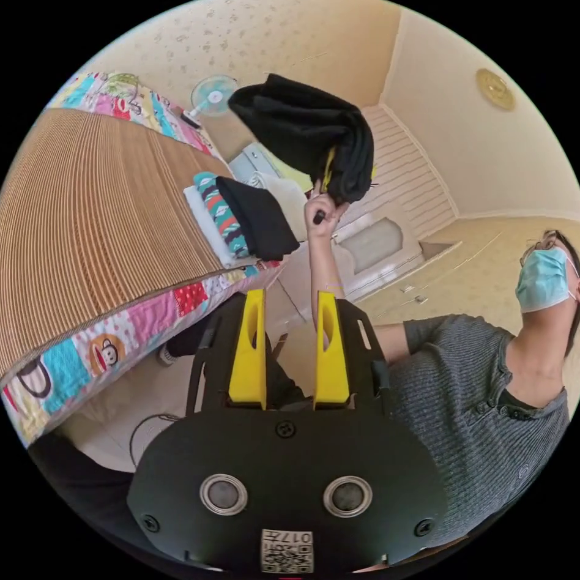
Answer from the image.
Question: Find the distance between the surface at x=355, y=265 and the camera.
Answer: About 2885 mm.

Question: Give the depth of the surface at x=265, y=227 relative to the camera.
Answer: About 622 mm.

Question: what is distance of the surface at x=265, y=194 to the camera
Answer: About 689 mm.

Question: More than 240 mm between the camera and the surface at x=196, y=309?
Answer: Yes.

